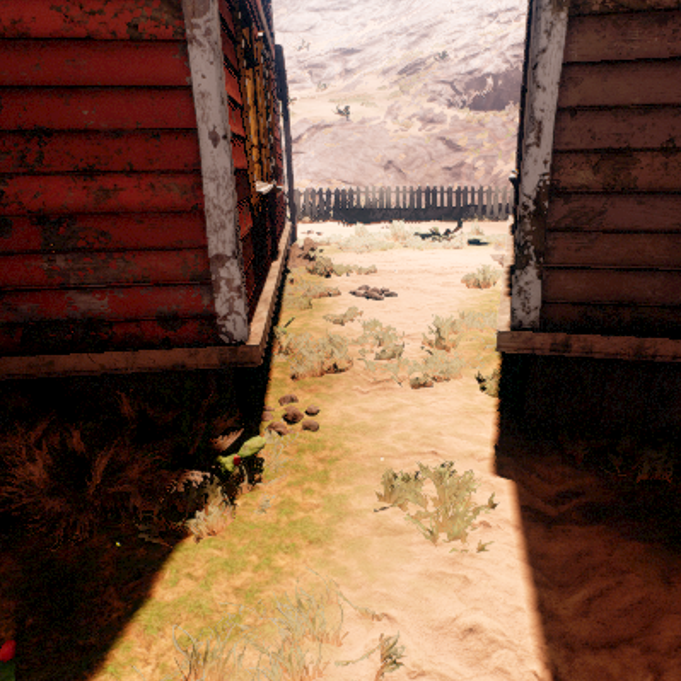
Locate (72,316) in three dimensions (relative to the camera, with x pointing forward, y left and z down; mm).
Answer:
(3470, 1609, -129)

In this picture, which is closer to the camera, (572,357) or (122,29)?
(122,29)

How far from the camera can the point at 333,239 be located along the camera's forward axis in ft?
43.2

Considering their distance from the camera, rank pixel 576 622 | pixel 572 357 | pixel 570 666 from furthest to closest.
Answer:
1. pixel 572 357
2. pixel 576 622
3. pixel 570 666

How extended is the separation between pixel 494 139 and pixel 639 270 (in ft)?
72.6

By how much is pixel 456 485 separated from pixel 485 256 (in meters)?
8.46

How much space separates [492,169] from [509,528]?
20.7 meters

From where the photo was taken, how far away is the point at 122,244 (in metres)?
3.36

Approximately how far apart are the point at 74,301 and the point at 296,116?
2249cm

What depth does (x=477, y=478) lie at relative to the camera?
297 centimetres

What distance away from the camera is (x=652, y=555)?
2.40 m

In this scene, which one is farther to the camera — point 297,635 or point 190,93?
point 190,93

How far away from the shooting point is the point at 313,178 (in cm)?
2041

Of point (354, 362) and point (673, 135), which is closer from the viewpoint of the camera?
point (673, 135)

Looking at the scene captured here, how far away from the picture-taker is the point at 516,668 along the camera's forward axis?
190cm

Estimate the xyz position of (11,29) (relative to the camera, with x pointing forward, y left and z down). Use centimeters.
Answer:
(303, 166, -156)

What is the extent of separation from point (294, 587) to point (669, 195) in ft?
9.31

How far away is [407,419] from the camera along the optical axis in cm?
394

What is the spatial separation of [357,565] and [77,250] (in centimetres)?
240

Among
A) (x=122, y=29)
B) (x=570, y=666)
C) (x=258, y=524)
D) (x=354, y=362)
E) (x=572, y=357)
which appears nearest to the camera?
(x=570, y=666)

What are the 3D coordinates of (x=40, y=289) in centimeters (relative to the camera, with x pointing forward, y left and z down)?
(342, 176, -29)

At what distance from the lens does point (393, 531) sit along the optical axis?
271 cm

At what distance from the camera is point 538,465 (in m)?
3.24
